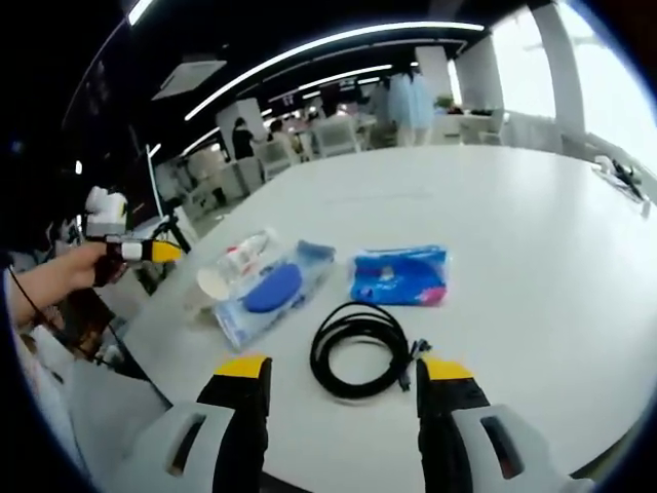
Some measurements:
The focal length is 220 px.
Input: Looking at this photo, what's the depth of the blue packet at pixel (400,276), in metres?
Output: Roughly 0.288 m from the viewpoint.
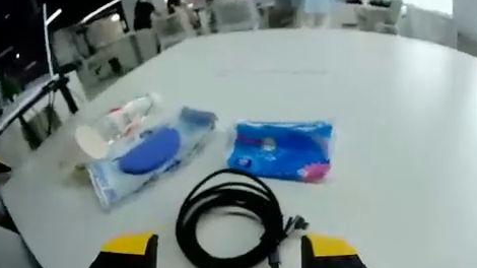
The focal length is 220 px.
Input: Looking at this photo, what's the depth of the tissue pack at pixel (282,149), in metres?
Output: Roughly 0.270 m from the viewpoint.
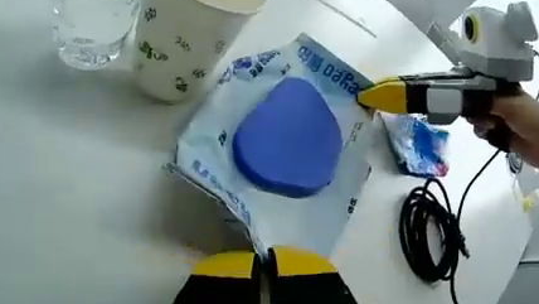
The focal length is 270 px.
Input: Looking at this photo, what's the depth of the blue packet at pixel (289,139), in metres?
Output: Roughly 0.175 m from the viewpoint.
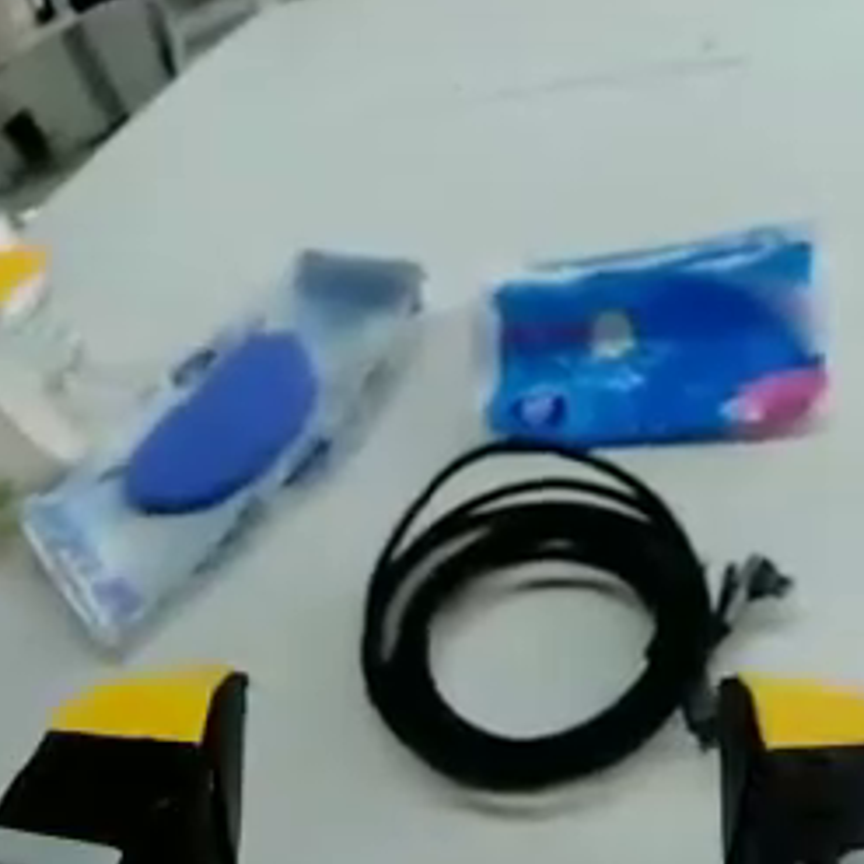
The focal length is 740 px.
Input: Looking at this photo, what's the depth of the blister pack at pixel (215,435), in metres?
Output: Roughly 0.317 m from the viewpoint.
